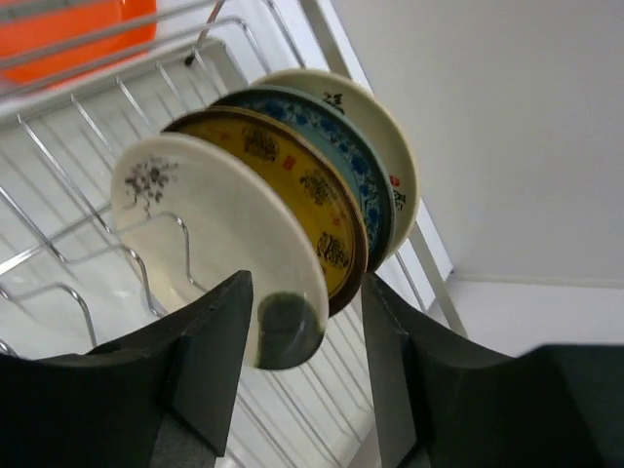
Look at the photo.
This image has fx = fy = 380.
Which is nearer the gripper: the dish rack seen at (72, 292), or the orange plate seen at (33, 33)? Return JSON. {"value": "dish rack"}
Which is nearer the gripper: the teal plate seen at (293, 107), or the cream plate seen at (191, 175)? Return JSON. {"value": "cream plate"}
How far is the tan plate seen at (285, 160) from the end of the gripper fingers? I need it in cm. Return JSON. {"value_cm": 7.5}
